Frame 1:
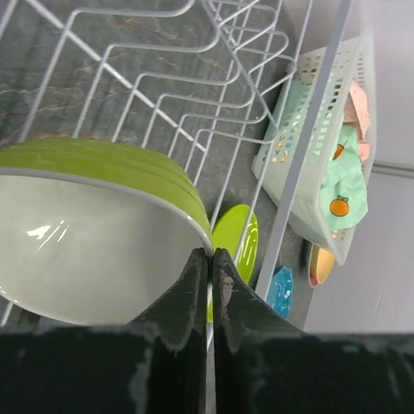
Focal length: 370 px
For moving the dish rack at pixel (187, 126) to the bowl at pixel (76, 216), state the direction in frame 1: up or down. down
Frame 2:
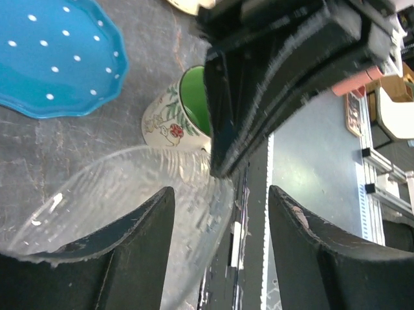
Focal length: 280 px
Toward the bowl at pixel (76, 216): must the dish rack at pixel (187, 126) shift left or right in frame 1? left
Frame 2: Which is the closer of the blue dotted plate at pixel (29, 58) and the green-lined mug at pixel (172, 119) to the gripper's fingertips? the green-lined mug
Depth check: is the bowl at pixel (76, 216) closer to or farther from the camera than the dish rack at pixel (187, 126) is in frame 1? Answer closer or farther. closer
